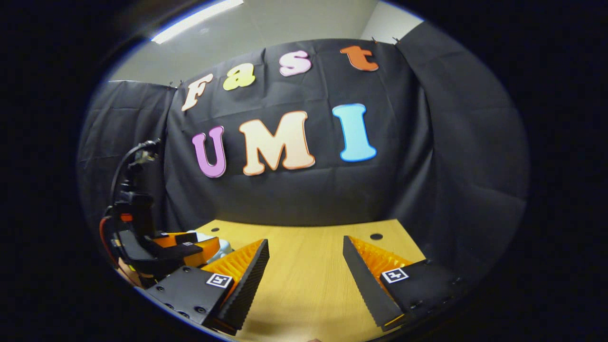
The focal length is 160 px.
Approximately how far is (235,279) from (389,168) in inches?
30.77

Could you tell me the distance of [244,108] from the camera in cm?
74.2

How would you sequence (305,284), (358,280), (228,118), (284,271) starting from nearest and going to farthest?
(358,280) → (305,284) → (284,271) → (228,118)

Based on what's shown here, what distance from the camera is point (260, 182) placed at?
77.9cm

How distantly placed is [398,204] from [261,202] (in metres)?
0.758

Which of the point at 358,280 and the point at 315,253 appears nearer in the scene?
the point at 358,280

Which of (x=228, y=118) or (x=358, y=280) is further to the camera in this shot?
(x=228, y=118)

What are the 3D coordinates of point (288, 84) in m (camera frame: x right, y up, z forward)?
(-0.084, 0.575, 0.711)

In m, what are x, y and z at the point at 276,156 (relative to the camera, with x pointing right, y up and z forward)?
(-0.135, 0.105, 0.745)

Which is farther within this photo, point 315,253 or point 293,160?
point 293,160

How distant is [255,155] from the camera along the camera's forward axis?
0.757 metres

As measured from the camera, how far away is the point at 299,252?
21.58 inches

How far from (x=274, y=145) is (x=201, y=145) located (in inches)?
19.90

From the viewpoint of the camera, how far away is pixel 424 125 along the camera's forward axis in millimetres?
603

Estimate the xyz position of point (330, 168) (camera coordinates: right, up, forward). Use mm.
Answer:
(132, 34, 726)

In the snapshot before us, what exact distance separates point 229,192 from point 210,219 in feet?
1.063

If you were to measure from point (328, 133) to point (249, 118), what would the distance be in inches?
17.25

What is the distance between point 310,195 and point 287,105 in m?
0.550

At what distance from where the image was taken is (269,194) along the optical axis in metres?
0.786

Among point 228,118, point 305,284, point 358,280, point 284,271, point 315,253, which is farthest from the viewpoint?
point 228,118

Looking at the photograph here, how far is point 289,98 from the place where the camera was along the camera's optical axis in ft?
2.336

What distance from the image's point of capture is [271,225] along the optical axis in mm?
821

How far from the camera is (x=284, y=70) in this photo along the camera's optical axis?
0.703 metres
